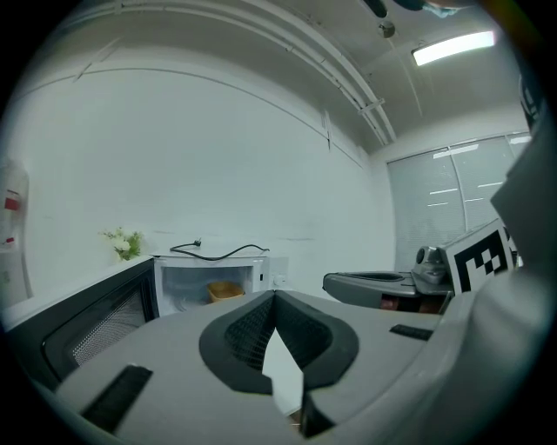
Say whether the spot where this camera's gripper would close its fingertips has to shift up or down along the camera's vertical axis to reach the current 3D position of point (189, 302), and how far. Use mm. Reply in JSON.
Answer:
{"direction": "down", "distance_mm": 293}

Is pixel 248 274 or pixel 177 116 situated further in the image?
pixel 177 116

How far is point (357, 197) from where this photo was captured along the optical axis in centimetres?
166.2

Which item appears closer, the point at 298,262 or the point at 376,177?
the point at 298,262

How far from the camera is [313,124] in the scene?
1.32 m

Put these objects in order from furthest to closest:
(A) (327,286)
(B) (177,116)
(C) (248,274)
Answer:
(B) (177,116) → (C) (248,274) → (A) (327,286)

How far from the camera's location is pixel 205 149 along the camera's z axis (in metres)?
0.70

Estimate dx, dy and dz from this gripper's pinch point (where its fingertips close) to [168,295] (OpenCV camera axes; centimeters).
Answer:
(-49.5, 27.1, 31.9)

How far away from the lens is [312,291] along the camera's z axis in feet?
3.44

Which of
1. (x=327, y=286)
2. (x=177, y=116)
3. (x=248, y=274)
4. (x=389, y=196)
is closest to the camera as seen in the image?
(x=327, y=286)

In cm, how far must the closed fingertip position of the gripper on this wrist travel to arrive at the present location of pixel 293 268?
91.4

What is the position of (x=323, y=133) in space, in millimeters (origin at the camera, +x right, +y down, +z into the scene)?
(542, -1104, 1398)

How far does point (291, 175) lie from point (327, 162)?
0.62m

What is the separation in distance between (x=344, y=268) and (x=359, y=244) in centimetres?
45.8

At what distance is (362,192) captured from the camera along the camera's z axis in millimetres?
1790

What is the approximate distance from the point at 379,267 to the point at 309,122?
2567 millimetres

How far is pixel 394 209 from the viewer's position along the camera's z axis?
191.2cm

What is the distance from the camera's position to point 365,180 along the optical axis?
1925 millimetres

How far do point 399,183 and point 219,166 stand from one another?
2836mm

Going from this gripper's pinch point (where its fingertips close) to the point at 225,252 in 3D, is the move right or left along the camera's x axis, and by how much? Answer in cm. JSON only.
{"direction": "left", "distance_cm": 31.9}

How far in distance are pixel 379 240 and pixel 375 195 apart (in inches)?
32.94

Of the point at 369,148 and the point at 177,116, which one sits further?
the point at 369,148

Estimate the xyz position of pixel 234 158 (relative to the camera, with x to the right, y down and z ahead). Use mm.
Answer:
(-299, -426, 800)

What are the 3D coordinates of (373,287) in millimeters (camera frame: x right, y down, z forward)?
(85, 59, 97)

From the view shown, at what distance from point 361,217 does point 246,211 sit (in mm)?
1618

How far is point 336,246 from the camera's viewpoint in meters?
1.28

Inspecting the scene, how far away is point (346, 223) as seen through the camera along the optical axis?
1.43 metres
